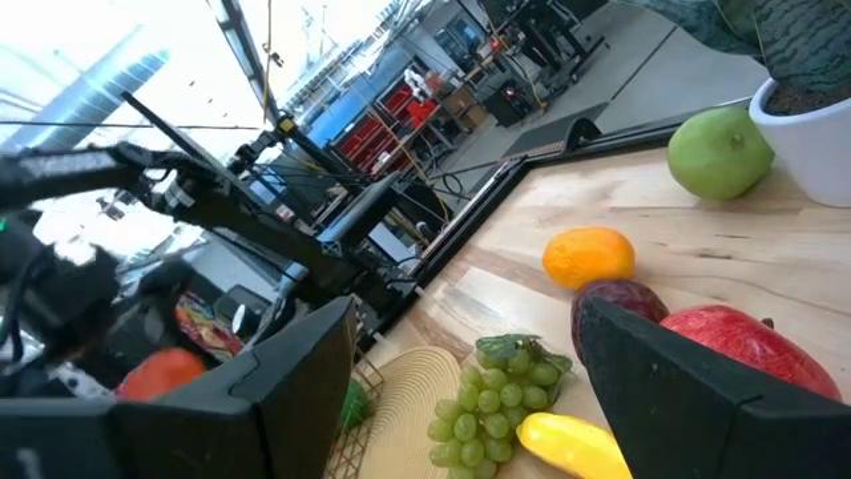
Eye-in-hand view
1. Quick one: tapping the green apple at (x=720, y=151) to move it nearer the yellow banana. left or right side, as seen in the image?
right
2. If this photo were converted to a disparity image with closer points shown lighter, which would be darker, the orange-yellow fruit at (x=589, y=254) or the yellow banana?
the orange-yellow fruit
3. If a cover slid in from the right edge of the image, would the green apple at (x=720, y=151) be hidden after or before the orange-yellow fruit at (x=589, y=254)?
before
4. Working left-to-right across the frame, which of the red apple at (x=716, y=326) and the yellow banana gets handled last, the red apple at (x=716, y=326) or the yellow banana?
the red apple
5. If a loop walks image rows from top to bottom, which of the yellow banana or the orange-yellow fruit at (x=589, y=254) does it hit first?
the orange-yellow fruit
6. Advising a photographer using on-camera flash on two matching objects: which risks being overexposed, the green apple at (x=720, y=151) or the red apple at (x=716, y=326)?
the red apple
